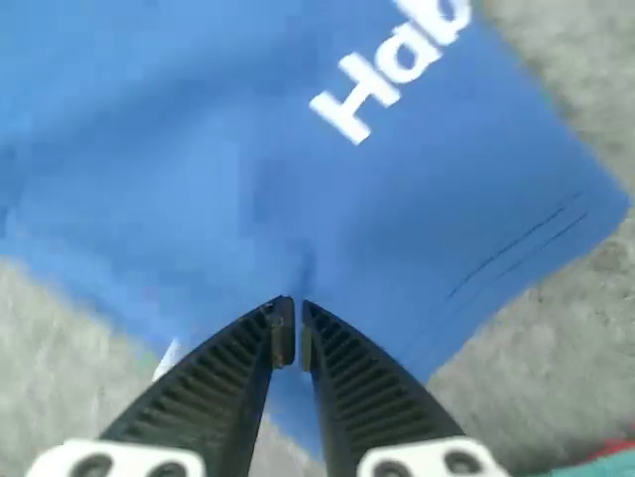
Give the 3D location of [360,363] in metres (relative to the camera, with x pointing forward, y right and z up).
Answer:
(0.104, 0.008, -0.029)

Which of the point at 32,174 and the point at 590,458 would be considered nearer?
the point at 32,174

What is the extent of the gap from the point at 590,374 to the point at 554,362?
0.017 metres

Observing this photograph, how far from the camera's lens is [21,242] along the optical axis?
15.9 cm

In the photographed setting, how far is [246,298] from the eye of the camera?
16.0 cm

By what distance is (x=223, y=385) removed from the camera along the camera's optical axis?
9.4cm

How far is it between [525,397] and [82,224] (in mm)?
183

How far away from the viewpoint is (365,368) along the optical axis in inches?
4.07

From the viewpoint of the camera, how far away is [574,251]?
159 millimetres

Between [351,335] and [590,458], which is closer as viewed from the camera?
[351,335]

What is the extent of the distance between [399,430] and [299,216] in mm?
82

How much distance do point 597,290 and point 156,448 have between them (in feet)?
0.521

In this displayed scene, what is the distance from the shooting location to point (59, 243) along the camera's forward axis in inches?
6.15

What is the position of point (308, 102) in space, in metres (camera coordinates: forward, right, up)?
(0.142, -0.006, 0.043)

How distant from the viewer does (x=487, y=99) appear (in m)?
0.140

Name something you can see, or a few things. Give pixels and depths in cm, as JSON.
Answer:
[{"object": "white lettering", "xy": [397, 71], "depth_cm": 13.8}, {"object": "blue cloth", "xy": [247, 148], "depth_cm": 14.2}]

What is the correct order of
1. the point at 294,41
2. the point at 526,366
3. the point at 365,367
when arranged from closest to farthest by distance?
the point at 365,367
the point at 294,41
the point at 526,366

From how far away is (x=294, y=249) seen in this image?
0.153m
